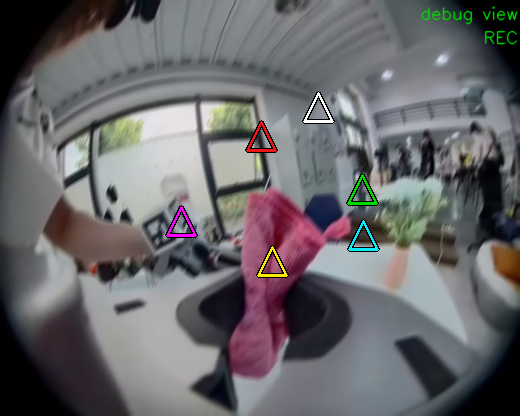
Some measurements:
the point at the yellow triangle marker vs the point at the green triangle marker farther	point at the green triangle marker
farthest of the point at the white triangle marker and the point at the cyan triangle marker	point at the white triangle marker
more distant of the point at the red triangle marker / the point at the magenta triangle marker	point at the red triangle marker
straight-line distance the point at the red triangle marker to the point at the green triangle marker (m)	2.6
